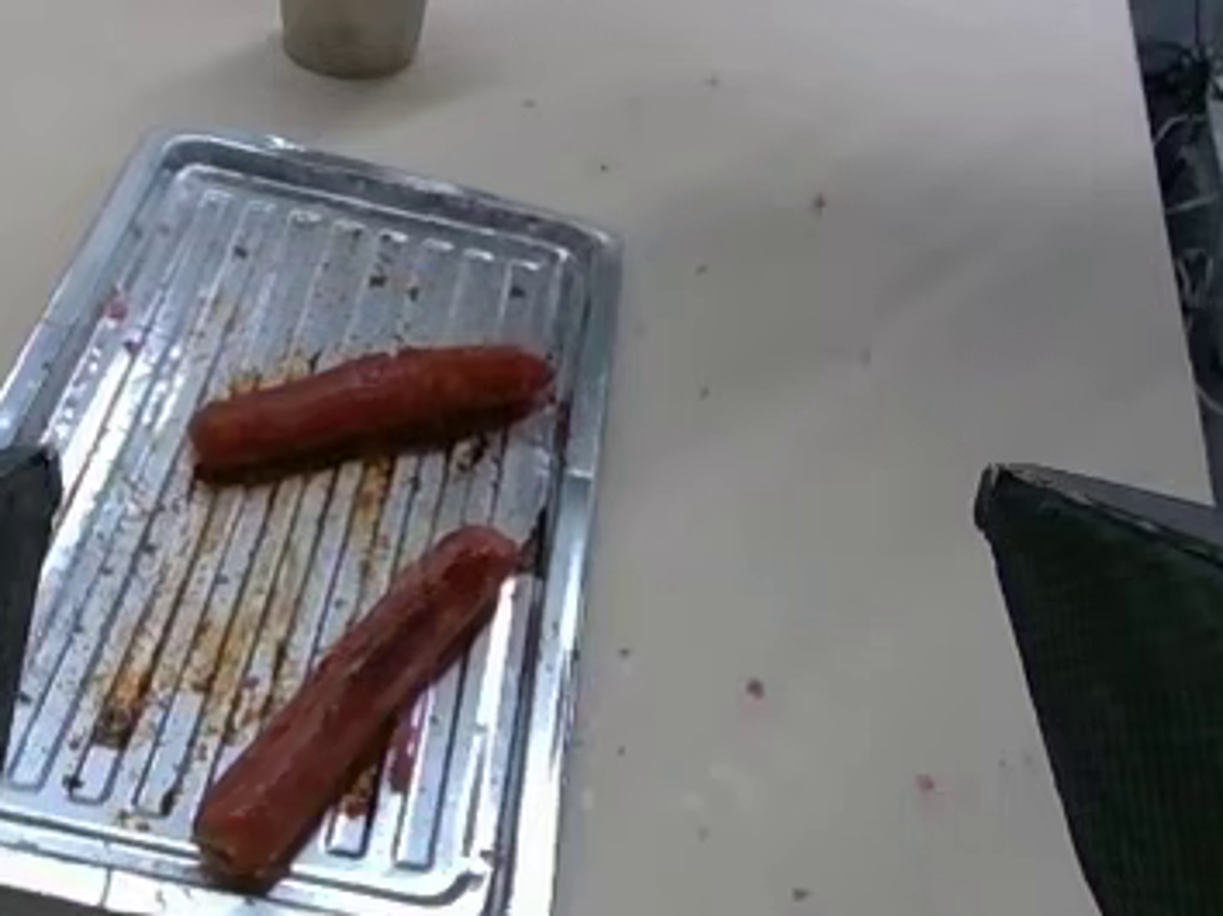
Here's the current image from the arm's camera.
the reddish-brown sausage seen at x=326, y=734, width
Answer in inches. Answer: ~0.7 inches
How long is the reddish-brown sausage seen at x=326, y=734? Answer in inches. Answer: ~3.6 inches
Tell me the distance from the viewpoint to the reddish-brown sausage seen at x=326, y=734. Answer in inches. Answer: ~10.2 inches
